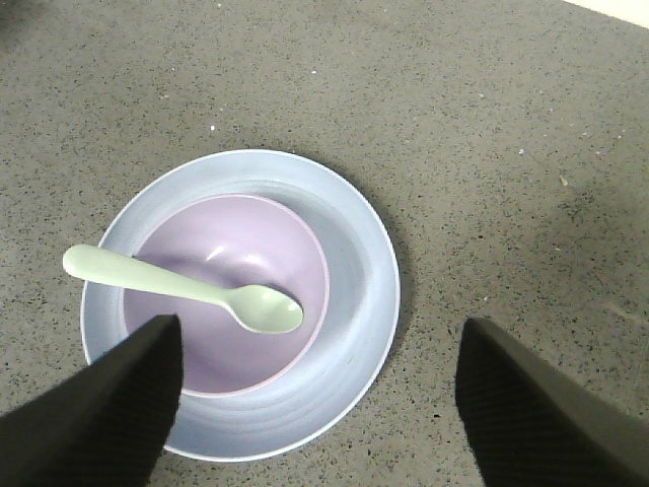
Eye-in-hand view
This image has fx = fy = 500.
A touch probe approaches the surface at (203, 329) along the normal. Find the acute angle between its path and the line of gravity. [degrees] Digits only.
16

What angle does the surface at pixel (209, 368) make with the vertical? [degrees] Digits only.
35

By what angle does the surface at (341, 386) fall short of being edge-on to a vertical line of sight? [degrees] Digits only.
56

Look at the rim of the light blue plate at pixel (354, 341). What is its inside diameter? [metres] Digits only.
0.212

